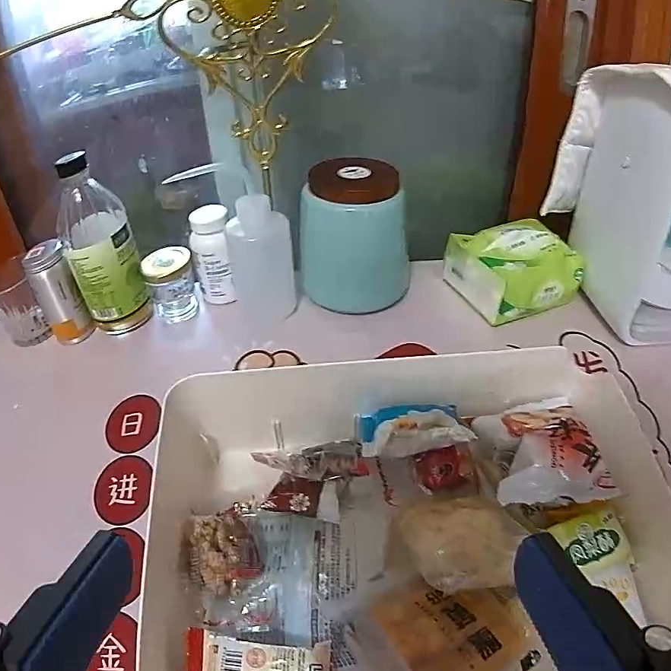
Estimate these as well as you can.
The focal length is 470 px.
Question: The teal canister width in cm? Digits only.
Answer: 10.1

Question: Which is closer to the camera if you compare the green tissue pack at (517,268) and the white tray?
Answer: white tray

